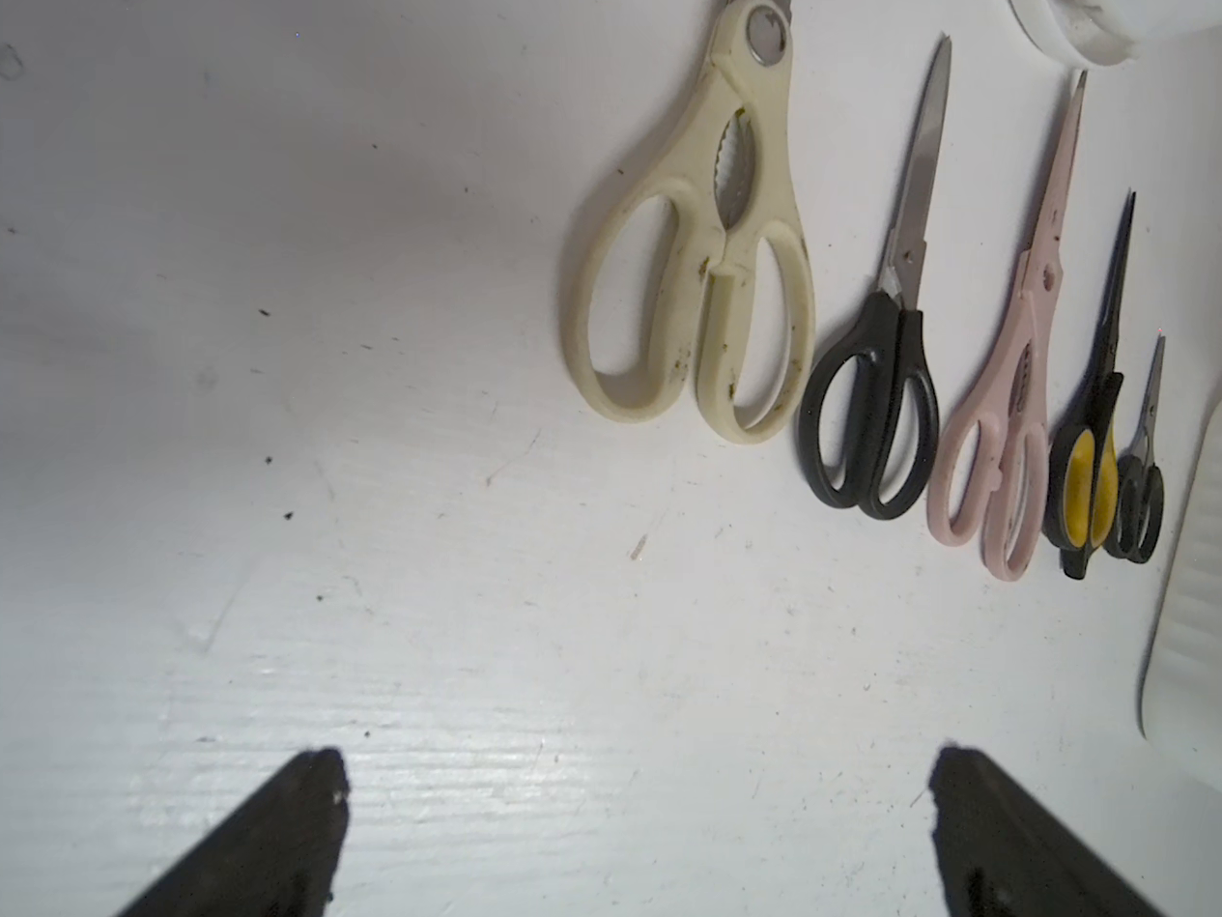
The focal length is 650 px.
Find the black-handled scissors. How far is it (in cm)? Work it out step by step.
Pixel: (1138, 474)
Edges: (1130, 560), (1163, 336)
Apparent span = sqrt((1163 - 1130)^2 + (560 - 336)^2) = 226 px
True span ≈ 11.8 cm
Distance from the camera = focal length * true span / apparent span = 650 * 11.8 / 226 = 33.9 cm
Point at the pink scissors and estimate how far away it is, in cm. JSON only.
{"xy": [1009, 474], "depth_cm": 28.2}
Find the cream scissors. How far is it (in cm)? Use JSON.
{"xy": [706, 285], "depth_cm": 19.8}
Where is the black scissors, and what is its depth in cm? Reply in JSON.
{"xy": [1080, 499], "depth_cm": 30.9}
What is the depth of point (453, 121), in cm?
15.6
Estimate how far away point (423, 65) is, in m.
0.152
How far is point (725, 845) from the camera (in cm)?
22.4
